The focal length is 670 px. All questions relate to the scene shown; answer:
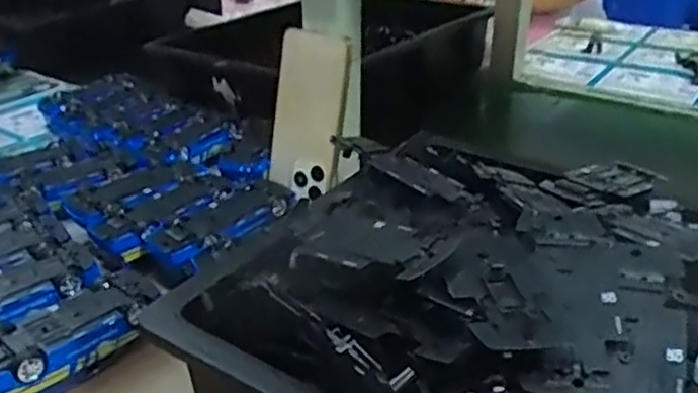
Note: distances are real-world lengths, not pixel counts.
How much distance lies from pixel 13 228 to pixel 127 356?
172mm

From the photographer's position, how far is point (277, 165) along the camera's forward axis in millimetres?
653

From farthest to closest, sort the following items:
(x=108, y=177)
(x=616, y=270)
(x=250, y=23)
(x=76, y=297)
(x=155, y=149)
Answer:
1. (x=250, y=23)
2. (x=155, y=149)
3. (x=108, y=177)
4. (x=76, y=297)
5. (x=616, y=270)

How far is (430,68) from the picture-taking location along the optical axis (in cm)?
95.8

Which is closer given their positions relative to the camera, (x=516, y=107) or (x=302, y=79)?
(x=302, y=79)

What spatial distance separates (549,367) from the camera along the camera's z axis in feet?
0.928

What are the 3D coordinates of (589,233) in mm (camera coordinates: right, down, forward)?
(128, 20, 355)

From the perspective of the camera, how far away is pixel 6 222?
0.554m

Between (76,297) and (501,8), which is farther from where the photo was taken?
(501,8)

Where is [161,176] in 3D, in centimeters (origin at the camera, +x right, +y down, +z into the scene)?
(-17.3, -1.8, 61.3)

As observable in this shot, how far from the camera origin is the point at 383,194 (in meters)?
0.432

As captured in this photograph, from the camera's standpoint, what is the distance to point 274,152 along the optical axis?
25.70 inches

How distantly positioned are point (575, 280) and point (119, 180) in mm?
449

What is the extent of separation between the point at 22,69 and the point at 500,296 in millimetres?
1049

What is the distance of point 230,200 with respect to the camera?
23.17 inches

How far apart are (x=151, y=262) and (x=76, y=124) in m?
0.306

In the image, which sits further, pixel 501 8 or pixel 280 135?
pixel 501 8

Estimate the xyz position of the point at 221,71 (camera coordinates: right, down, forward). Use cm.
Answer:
(-16.6, -16.2, 86.2)

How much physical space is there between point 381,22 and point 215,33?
283mm

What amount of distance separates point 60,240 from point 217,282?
8.33 inches

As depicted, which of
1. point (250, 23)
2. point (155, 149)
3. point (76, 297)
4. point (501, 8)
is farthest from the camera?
point (250, 23)

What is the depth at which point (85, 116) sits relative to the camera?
78.3 cm

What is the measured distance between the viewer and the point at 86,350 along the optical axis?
426mm
